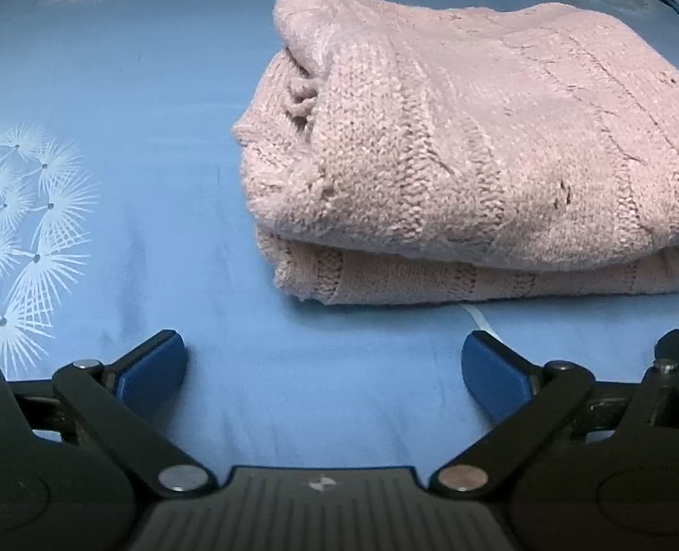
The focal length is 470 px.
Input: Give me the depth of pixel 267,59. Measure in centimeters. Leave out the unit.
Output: 27.1
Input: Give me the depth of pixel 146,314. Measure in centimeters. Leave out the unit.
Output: 16.1
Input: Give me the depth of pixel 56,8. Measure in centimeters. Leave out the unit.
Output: 33.9
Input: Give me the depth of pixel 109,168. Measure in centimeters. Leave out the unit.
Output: 20.7
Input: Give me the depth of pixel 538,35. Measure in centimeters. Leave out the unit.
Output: 19.2
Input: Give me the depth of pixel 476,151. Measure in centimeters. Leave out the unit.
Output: 12.0
